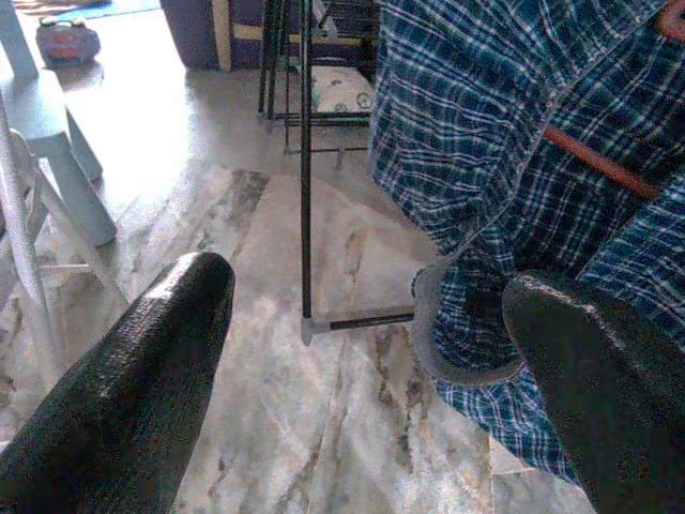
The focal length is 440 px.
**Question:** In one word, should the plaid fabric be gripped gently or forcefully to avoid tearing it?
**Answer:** Gently

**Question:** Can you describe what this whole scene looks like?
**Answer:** Two dark gripper fingers reach into a room with a marble-patterned floor. A blue plaid garment hangs on the right next to a thin black metal frame. Pale furniture legs stand on the left, and a toy car and more dark-framed furniture are in the background.

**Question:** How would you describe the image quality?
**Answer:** Grainy, with bright glare on the floor

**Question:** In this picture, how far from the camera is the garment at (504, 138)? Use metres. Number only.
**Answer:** 0.233

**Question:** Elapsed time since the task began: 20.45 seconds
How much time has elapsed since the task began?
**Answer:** 20.45 seconds have elapsed since the task began.

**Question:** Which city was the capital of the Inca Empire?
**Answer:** Cusco was the capital of the Inca Empire.

